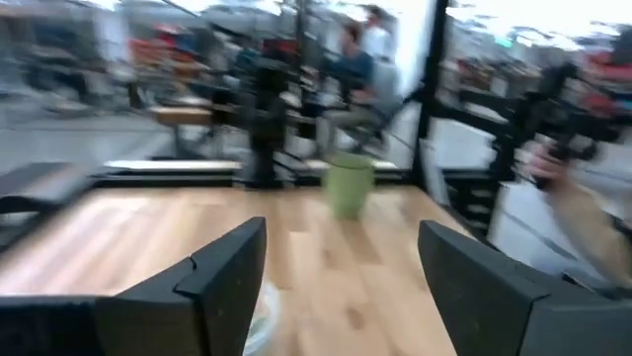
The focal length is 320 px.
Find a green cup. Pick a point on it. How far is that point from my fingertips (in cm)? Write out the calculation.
Where the fingertips would meet: pixel (348, 236), depth ≈ 11.0 cm
Green cup: pixel (350, 172), depth ≈ 56.5 cm
Forward = object depth - fingertip depth = 56.5 - 11.0 = 45.5 cm
Right of the fingertips ≈ 4.5 cm
Down from the fingertips ≈ -3.4 cm
Total distance = √(forward² + right² + down²) = √(45.5² + 4.5² + (-3.4)²) = 45.8 cm
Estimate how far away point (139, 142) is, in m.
3.352
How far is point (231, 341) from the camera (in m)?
0.077
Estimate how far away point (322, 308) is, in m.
0.387
